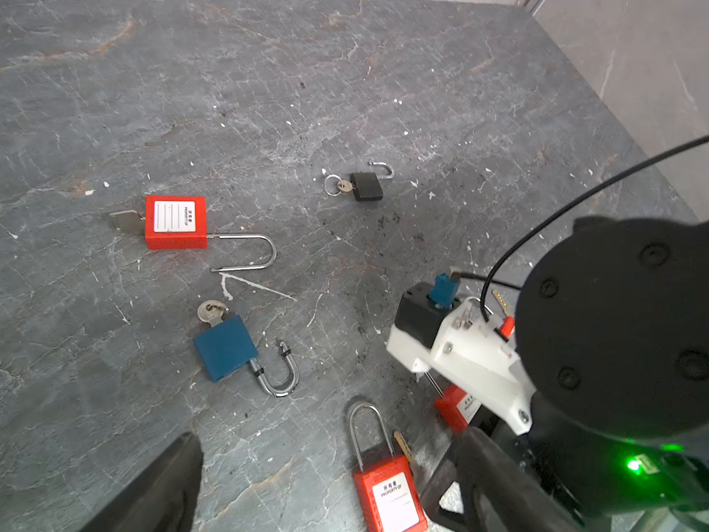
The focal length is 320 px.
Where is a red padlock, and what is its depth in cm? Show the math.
Position in the image: (386, 488)
Edge pixels: (355, 483), (408, 466)
Apparent span = sqrt((408 - 355)**2 + (483 - 466)**2) = 56 px
Physical span ~ 4.1 cm
Depth = focal length * physical span / apparent span = 320 * 4.1 / 56 = 23.4 cm
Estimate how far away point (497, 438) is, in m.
0.169
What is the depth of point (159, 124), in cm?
31.4
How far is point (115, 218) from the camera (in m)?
0.255
